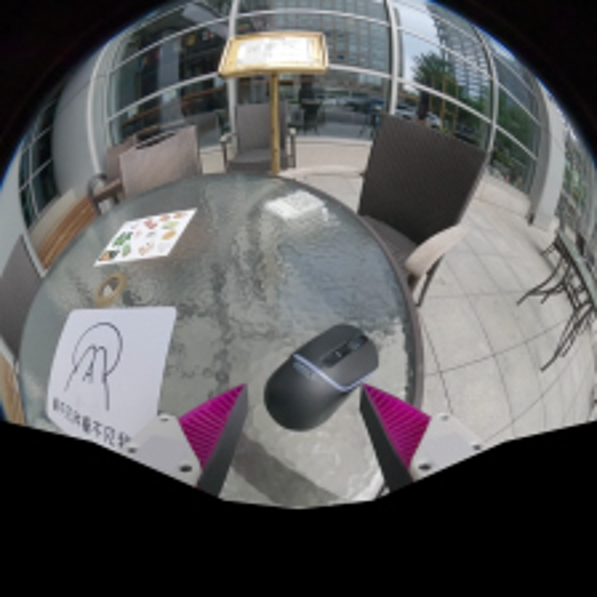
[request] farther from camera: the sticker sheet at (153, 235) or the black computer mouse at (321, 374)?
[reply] the sticker sheet
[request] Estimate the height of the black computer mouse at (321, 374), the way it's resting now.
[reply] 1.6 inches
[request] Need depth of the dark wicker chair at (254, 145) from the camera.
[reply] 76.7 inches
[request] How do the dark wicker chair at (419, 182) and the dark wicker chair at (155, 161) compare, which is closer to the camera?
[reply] the dark wicker chair at (419, 182)
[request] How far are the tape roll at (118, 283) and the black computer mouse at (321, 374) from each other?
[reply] 13.6 inches
